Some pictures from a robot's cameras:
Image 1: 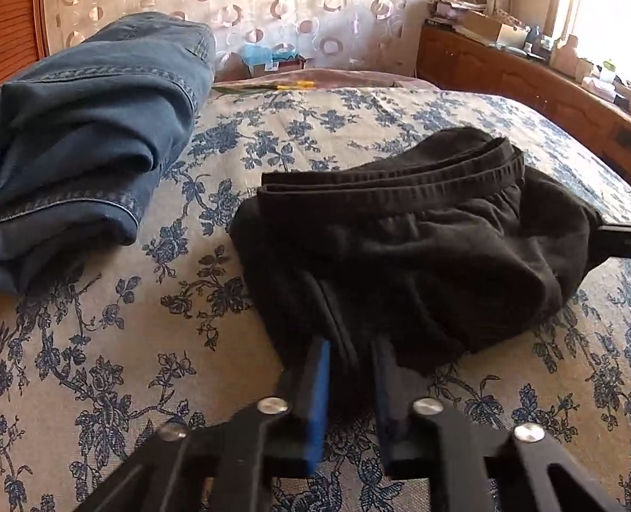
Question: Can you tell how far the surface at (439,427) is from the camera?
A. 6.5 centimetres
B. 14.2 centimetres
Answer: A

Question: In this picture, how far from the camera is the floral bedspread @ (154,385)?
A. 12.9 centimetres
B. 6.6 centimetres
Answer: A

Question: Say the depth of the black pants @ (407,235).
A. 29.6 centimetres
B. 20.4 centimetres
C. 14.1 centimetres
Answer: C

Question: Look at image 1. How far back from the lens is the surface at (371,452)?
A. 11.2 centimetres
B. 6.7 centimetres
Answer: A

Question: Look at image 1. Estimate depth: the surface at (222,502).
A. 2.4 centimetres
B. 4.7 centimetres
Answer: B

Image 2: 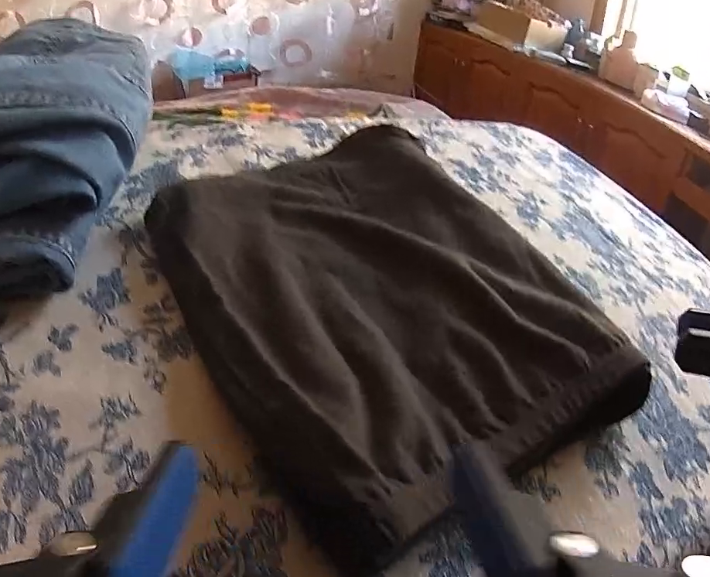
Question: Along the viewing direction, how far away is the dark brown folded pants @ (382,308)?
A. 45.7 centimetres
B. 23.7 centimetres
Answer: B

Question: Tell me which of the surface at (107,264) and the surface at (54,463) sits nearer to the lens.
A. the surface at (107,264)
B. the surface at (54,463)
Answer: B

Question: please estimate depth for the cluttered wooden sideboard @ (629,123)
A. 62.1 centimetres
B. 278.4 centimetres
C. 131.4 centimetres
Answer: C

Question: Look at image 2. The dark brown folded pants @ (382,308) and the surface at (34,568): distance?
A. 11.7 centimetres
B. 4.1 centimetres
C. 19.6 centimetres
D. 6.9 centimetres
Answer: C

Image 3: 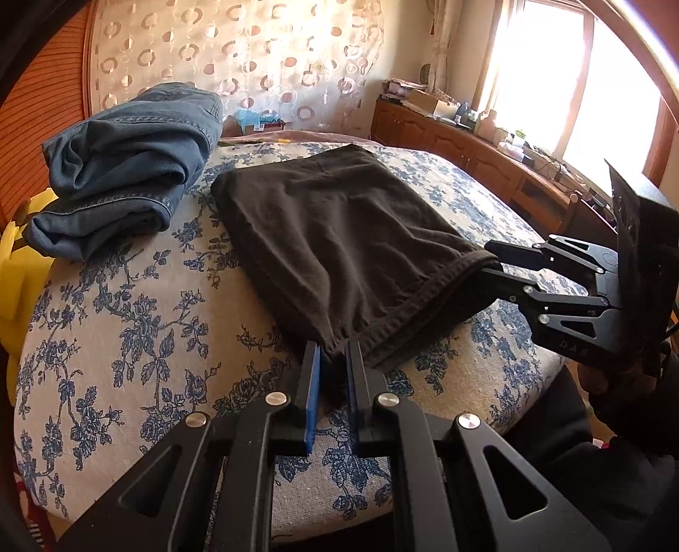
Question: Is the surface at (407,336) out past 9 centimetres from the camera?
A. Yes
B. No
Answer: A

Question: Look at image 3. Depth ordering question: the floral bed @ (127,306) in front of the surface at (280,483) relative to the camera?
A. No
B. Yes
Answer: A

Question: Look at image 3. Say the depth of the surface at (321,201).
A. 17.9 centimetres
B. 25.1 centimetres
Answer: B

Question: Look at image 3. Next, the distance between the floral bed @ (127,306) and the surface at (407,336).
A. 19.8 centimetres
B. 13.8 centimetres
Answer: A

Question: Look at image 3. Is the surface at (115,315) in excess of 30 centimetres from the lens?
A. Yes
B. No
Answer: B

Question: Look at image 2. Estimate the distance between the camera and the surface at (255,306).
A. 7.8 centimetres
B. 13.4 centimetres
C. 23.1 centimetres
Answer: C

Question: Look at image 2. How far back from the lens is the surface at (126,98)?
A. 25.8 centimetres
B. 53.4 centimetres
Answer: A

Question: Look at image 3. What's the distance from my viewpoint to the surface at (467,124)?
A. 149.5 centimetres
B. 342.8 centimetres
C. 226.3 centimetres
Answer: A

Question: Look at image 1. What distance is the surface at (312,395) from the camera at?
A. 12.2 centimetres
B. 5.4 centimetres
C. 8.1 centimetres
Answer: C

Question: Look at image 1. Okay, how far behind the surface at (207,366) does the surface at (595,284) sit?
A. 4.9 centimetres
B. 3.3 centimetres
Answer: B

